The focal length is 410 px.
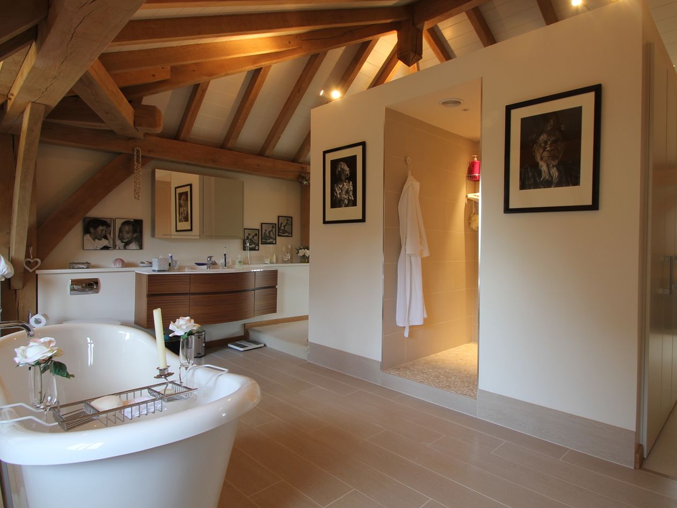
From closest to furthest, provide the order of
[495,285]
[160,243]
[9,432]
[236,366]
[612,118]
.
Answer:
[9,432]
[612,118]
[495,285]
[236,366]
[160,243]

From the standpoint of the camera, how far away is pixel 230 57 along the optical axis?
3.90m

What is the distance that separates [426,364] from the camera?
12.3 feet

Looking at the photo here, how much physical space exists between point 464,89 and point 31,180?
3.71 m

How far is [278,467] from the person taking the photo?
2271 mm

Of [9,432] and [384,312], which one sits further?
[384,312]

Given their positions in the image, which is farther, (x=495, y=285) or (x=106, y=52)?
(x=106, y=52)

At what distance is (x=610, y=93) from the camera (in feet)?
7.53

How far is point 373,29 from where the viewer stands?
4.51 meters

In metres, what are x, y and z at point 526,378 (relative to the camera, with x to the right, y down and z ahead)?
(1.24, 0.82, 2.63)

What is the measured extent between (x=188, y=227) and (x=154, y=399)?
12.0 feet

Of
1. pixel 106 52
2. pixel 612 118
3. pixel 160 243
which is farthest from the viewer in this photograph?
pixel 160 243

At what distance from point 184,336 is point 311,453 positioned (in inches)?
41.4

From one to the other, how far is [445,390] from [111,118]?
12.3 ft

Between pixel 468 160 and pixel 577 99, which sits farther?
pixel 468 160

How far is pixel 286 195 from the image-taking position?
6.62 metres

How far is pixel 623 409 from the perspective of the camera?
2.24 metres

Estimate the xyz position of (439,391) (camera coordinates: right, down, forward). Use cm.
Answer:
(79, 107, 312)

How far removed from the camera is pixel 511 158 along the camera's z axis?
2.70m

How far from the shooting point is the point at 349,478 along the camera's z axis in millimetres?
2146

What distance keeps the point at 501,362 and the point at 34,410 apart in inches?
100

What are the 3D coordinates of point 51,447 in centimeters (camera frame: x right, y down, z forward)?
(-83, 56, 120)

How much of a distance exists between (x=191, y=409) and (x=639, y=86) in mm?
2705
